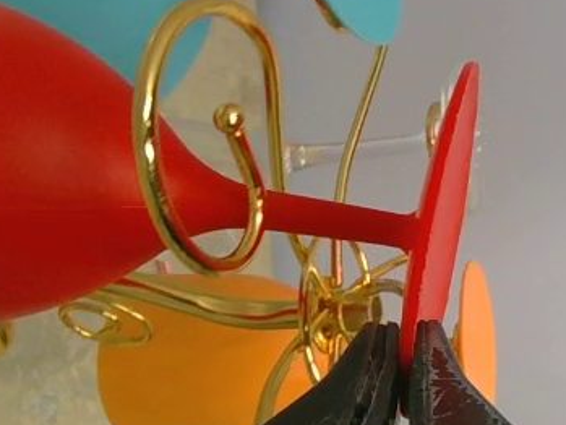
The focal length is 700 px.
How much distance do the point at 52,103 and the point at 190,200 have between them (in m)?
0.03

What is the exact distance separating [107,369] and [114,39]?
0.500 feet

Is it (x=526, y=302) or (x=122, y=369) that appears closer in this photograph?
(x=122, y=369)

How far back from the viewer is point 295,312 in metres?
0.23

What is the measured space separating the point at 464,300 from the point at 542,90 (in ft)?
1.78

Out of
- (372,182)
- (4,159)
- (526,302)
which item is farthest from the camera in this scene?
(372,182)

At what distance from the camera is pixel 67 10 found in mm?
250

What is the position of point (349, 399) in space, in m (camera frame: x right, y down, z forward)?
(0.009, 0.026, 0.096)

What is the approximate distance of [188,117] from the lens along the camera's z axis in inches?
28.38

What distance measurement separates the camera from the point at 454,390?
96 millimetres

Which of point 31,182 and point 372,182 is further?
point 372,182

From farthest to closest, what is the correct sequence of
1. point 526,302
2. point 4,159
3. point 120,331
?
1. point 526,302
2. point 120,331
3. point 4,159

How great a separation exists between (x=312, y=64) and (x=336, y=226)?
74.2cm

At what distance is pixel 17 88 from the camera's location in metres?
0.15

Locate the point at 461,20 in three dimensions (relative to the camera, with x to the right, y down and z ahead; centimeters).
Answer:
(20.6, -22.3, 78.5)

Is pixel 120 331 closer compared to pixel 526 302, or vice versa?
pixel 120 331

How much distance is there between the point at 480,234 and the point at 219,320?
1.960 ft

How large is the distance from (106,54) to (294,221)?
128 mm

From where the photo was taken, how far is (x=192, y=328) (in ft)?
1.06

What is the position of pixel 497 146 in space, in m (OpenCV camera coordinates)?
(0.245, -0.076, 0.770)

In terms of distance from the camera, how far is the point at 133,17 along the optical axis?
25.2 centimetres

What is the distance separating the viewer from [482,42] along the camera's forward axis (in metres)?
0.77

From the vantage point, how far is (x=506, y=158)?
765mm
